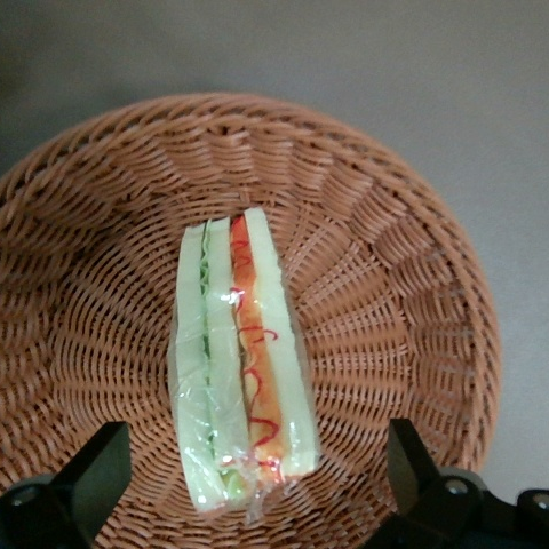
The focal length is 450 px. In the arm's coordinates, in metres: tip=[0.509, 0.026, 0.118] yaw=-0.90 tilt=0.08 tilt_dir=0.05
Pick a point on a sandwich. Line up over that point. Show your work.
Sandwich: pixel (243, 366)
Where the gripper would land: (285, 391)
Offset right in the image ~ -0.019 m
Offset up in the image ~ 0.010 m
Image right, in the arm's axes = (cos(yaw), sin(yaw)) = (cos(-0.90), sin(-0.90)) = (0.622, -0.783)
Image up, in the arm's axes = (-sin(yaw), cos(yaw)) = (0.783, 0.622)
Move = offset right * image right + offset up * image up = -0.019 * (0.622, -0.783) + 0.010 * (0.783, 0.622) = (-0.004, 0.021) m
Goal = tip + move = (0.509, 0.026) + (-0.004, 0.021) = (0.505, 0.047) m
Distance to move = sqrt((-0.004)**2 + 0.021**2) = 0.021 m
Lined up already (within 0.02 m)? 0.021 >= 0.02, so no
